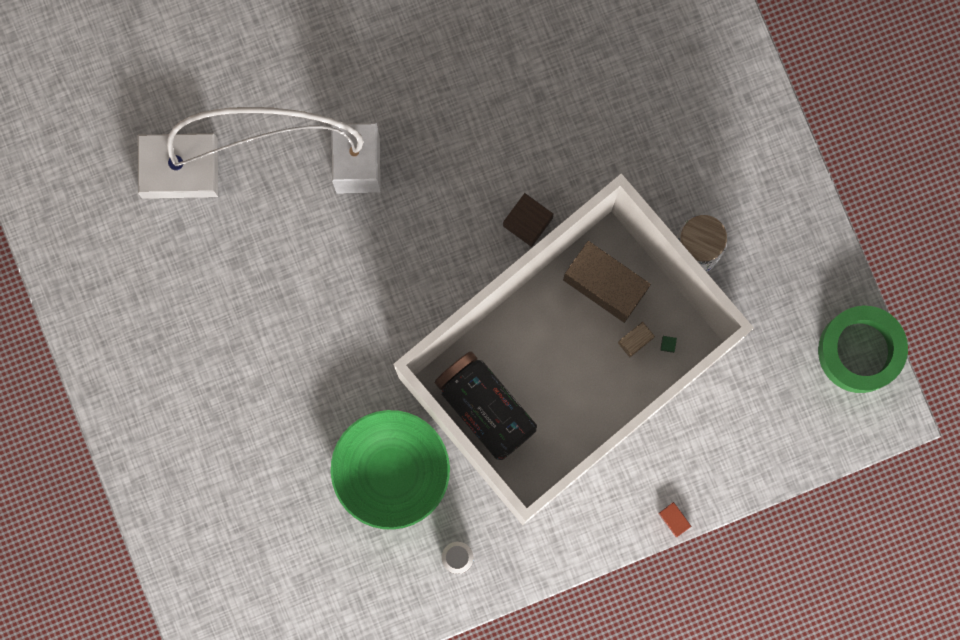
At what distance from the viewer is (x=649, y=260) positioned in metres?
3.335

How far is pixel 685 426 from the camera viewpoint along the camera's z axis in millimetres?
3313

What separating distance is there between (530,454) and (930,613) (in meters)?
0.941

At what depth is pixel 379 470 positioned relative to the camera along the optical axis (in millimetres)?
3303

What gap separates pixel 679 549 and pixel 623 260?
2.480ft

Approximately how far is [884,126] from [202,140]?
4.103ft

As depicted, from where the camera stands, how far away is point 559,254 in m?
3.333

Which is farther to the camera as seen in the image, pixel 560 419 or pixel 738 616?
pixel 738 616

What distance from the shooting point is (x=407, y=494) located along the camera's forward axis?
3.299m

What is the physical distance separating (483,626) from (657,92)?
1005 mm

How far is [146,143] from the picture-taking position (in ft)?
10.852

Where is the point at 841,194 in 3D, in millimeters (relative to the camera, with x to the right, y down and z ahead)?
(590, -205, 3991)

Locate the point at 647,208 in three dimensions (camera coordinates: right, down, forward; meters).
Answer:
(0.214, -0.142, 3.123)

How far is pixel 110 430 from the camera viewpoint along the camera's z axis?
10.869 ft

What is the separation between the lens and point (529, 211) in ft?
10.812

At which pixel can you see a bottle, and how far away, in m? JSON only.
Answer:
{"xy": [457, 557], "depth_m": 3.194}

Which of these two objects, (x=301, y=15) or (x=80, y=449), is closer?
(x=301, y=15)
